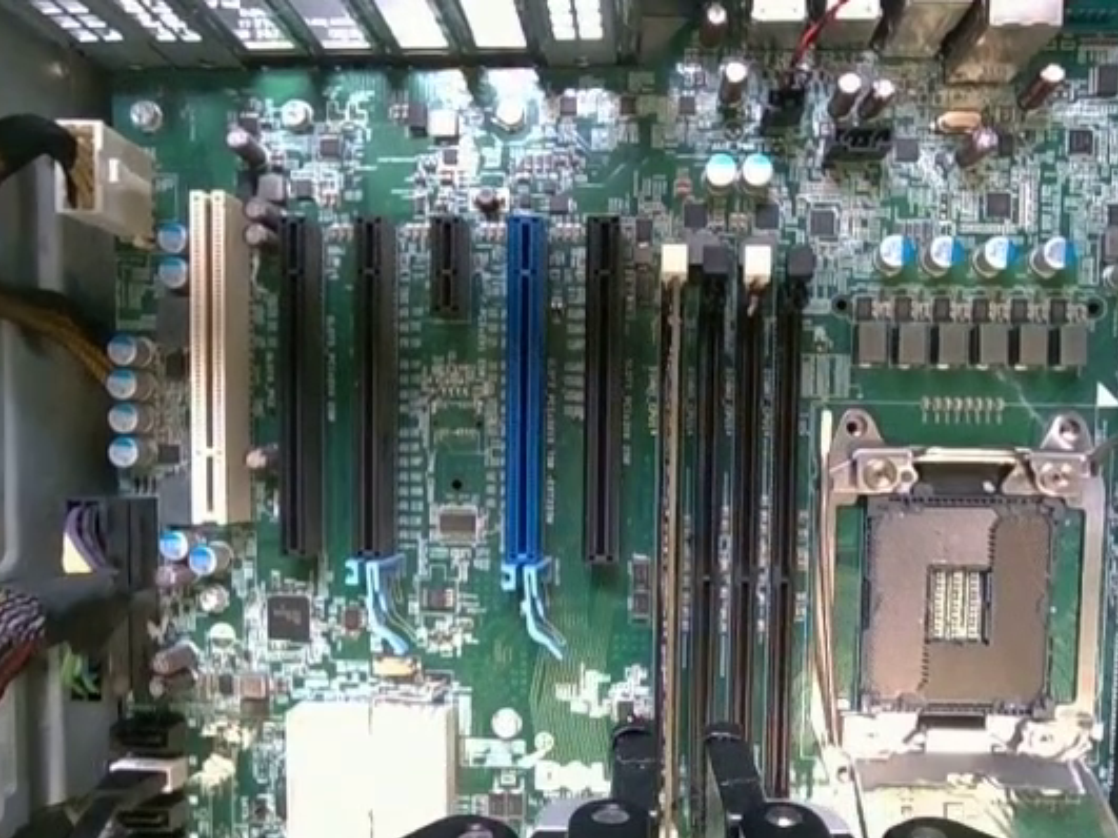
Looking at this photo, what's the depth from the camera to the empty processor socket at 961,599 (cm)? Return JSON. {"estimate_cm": 22.0}
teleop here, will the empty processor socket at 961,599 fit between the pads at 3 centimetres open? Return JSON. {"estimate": false}
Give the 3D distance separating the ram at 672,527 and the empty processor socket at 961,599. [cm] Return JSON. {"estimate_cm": 7.9}
